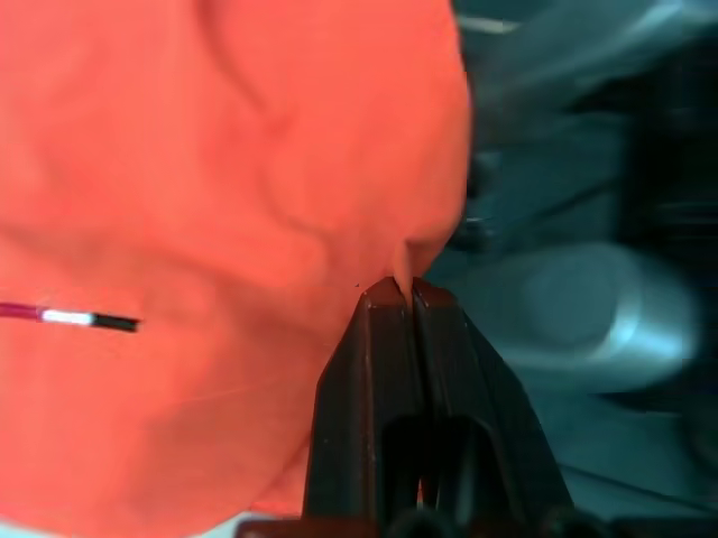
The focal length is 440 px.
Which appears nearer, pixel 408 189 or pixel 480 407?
pixel 480 407

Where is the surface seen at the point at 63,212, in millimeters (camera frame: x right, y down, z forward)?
(-81, -15, 120)

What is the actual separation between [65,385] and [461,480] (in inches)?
3.98

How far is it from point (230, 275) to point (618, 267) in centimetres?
23.4

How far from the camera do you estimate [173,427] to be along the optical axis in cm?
10.1

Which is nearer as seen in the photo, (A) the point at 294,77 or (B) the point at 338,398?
(B) the point at 338,398

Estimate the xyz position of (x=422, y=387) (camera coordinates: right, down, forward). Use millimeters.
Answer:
(10, 18, 66)

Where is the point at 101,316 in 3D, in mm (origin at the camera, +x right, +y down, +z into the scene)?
(-65, 12, 112)

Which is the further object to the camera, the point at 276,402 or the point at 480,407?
the point at 276,402

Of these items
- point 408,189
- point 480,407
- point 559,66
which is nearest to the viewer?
point 480,407

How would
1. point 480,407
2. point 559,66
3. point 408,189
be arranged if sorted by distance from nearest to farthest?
point 480,407, point 408,189, point 559,66

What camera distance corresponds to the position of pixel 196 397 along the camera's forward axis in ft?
0.330

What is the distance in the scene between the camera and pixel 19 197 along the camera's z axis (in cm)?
12.2

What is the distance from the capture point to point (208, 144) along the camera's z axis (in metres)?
0.112

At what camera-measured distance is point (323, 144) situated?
110mm

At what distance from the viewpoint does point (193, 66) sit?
0.116 metres

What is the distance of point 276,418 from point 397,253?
0.154 feet

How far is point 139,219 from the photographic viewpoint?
0.116 m

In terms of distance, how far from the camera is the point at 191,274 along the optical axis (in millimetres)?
108

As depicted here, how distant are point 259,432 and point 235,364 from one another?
0.054ft

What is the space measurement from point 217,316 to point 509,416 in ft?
0.226

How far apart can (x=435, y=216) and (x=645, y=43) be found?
0.293 meters

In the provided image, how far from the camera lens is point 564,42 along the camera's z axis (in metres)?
0.333
